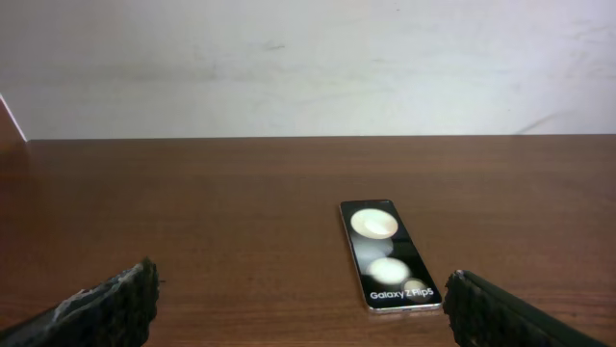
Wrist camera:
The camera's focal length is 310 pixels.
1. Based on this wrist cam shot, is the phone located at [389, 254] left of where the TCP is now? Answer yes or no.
no
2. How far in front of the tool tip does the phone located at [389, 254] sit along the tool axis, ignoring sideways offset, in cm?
19.4
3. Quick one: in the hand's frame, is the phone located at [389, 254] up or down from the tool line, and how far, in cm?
down: 15.5
